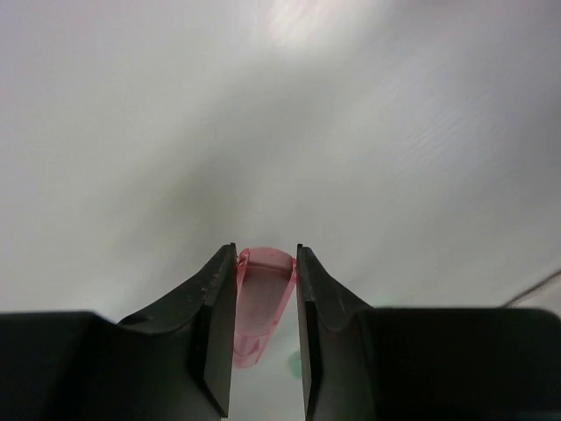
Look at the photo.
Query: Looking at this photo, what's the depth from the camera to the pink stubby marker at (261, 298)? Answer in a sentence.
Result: Its depth is about 0.153 m.
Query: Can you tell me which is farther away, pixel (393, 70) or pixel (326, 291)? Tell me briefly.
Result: Looks like pixel (393, 70).
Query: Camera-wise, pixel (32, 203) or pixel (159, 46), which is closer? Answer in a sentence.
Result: It's pixel (159, 46).
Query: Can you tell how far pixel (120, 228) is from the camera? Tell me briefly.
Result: Depth: 0.205 m.
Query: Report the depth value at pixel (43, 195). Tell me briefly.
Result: Depth: 0.196 m.
